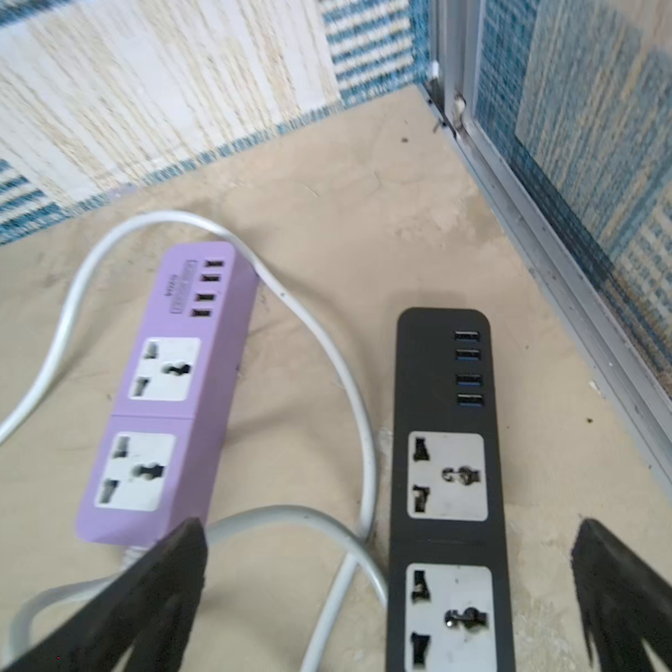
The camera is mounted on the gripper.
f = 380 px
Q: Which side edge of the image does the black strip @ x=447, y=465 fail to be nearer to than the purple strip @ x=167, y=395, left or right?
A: Left
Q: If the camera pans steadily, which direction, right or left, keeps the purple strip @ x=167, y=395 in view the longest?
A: Left
